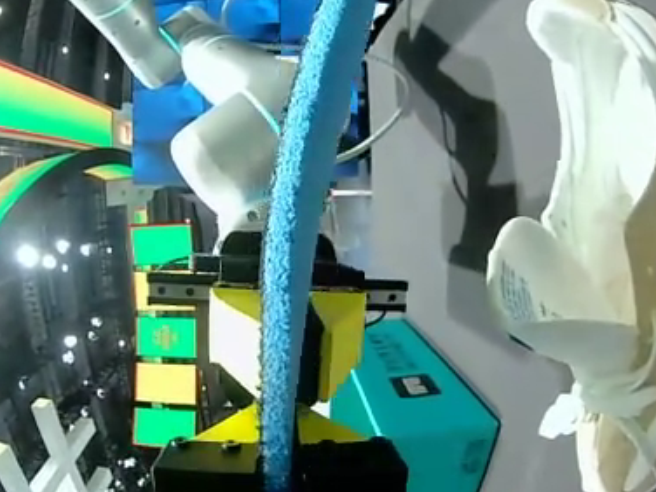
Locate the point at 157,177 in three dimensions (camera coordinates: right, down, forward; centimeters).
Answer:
(-101.1, -42.8, 203.3)

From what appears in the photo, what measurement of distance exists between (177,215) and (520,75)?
23.852ft

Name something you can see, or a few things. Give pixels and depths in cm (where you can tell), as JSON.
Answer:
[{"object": "shoe", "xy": [625, 290]}, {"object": "insole", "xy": [316, 114], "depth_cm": 6.0}]

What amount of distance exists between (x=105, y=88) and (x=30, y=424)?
624.3 centimetres

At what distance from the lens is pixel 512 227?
14.0 centimetres

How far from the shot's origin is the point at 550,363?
280 millimetres

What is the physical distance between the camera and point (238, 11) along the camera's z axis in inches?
75.58

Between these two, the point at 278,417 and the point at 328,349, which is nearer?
the point at 278,417

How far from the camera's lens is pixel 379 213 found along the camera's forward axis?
861 millimetres

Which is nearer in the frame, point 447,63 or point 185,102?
point 447,63

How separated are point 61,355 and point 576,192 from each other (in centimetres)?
696.1

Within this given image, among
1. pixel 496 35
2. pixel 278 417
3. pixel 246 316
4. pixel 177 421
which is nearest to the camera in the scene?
pixel 278 417

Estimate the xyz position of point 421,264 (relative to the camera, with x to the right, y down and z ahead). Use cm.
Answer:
(15.7, 2.9, 61.0)

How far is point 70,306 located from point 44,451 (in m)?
2.652

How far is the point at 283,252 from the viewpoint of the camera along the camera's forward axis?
0.065 metres

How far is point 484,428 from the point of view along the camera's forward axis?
1.131 ft

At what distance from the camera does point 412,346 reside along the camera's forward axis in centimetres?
56.1

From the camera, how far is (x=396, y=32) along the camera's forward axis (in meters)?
0.637
